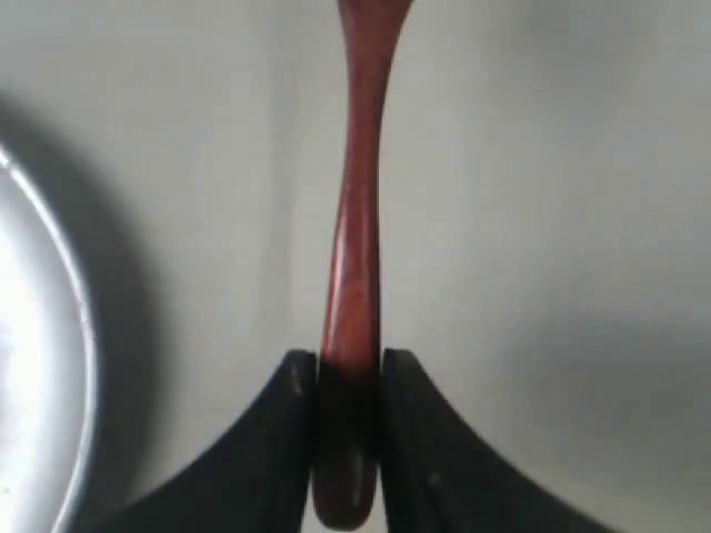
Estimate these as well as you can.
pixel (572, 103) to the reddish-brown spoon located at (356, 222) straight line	5.7 inches.
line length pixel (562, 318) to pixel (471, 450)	5.8 inches.
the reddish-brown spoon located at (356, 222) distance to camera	4.4 inches.
